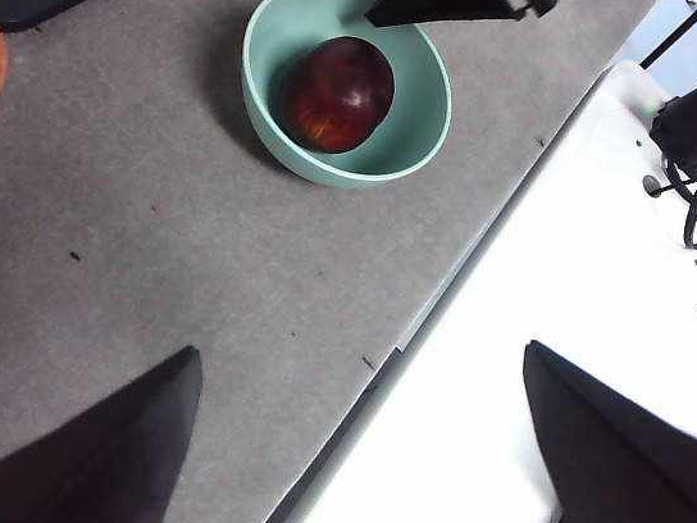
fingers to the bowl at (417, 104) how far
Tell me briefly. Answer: Right now, the bowl at (417, 104) is 24.9 cm from the gripper tips.
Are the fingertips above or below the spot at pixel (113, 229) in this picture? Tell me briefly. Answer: The fingertips appear below the spot at pixel (113, 229) in the picture.
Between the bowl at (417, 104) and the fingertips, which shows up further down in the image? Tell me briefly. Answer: The fingertips are further down in the image.
